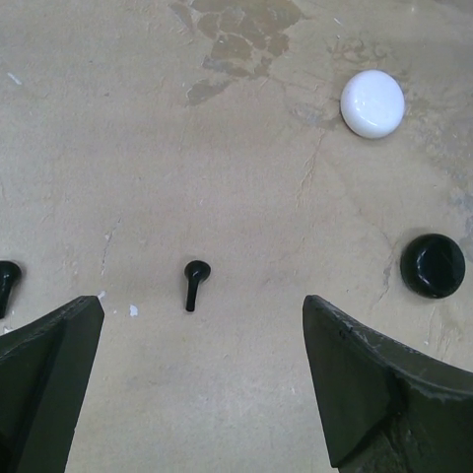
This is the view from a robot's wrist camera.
Q: i wonder if the glossy black round puck is wider than 20 mm
Return a boolean.
A: true
